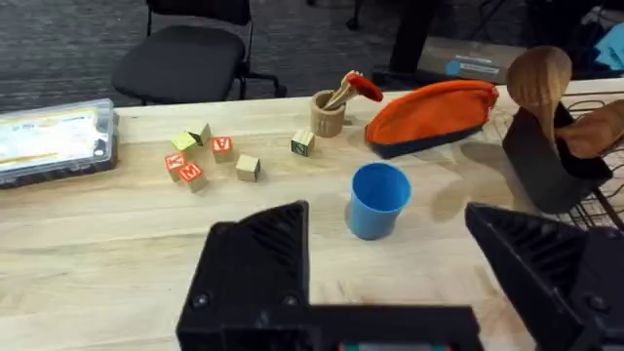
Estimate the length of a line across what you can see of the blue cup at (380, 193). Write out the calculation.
Real size ≈ 11.0 cm
Edges: (373, 238), (385, 162)
Size in pixels = √((385 - 373)² + (238 - 162)²) = 77 px
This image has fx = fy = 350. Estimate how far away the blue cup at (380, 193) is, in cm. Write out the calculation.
Distance = focal length × real size / size in pixels = 350 × 11.0 / 77 = 50.0 cm
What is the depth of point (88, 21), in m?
2.266
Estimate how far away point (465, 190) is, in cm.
57.4
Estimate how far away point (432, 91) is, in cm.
56.0
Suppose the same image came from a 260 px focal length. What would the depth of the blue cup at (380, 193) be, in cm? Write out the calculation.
Distance = focal length × real size / size in pixels = 260 × 11.0 / 77 = 37.1 cm
